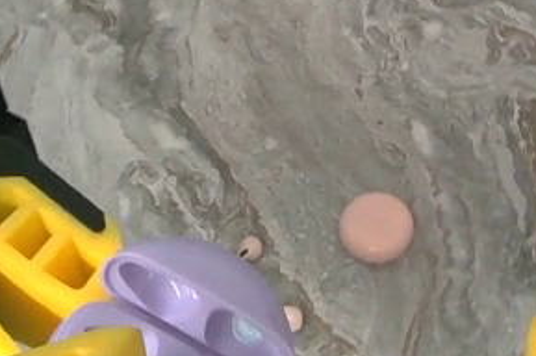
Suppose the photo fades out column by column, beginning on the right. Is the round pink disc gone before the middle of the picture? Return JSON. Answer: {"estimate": "yes"}
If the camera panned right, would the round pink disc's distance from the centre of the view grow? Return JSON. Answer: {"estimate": "no"}
